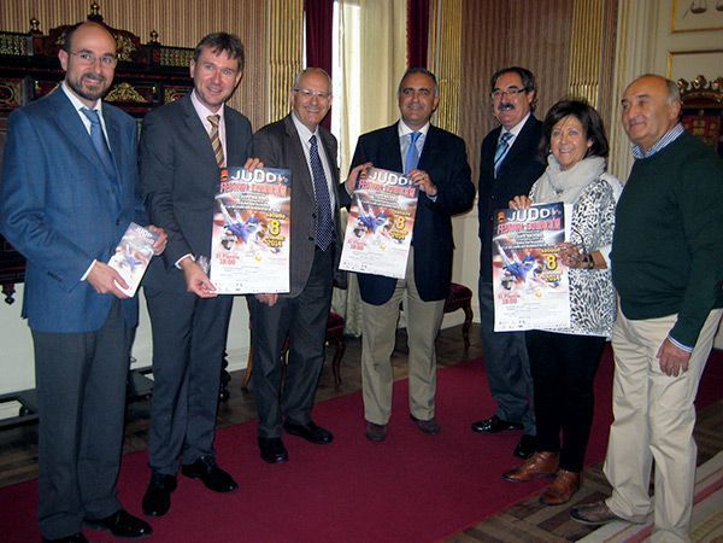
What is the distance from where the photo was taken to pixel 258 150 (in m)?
3.30

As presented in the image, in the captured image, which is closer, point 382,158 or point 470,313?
point 382,158

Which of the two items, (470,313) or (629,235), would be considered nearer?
(629,235)

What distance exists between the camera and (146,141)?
2881 mm

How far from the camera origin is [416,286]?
3.65 metres

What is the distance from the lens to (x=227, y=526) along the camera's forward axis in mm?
2932

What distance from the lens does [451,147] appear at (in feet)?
11.9

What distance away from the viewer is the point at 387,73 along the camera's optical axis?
603 cm

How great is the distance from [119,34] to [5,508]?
8.00ft

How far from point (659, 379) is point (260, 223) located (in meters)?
1.66

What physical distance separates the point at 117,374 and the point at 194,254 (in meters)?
0.57

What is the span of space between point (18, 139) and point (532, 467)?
252 centimetres

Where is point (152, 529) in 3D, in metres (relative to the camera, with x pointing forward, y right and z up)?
(2.87, -0.82, -1.01)

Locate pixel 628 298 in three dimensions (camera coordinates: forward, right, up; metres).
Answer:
(2.71, 0.99, -0.10)

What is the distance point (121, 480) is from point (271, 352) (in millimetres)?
887

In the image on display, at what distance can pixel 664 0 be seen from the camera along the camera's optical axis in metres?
5.86

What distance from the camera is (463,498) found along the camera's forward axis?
3.22 metres

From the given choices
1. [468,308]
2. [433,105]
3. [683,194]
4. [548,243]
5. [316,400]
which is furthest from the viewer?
[468,308]

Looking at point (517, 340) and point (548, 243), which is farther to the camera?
point (517, 340)

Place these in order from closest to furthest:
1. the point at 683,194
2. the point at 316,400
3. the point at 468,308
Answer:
the point at 683,194
the point at 316,400
the point at 468,308

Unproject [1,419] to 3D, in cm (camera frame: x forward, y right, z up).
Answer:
(401, -197, -81)

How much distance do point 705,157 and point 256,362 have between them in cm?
213

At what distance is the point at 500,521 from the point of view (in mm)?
3047
